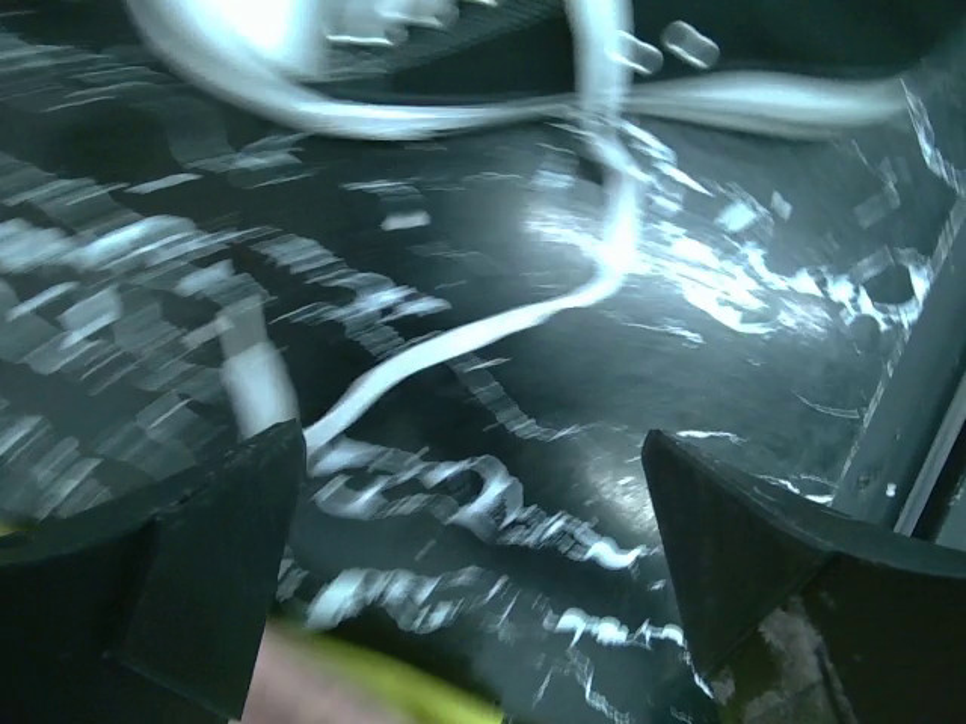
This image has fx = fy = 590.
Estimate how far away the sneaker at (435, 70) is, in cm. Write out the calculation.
Physical size ≈ 26.1 cm
Edge pixels: (175, 70), (907, 70)
Size in pixels = 907 - 175 = 732 px
Depth = focal length · physical size / size in pixels = 590 · 26.1 / 732 = 21.0 cm
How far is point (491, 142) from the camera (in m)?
0.23
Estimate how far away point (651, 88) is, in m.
0.20
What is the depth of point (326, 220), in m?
0.23
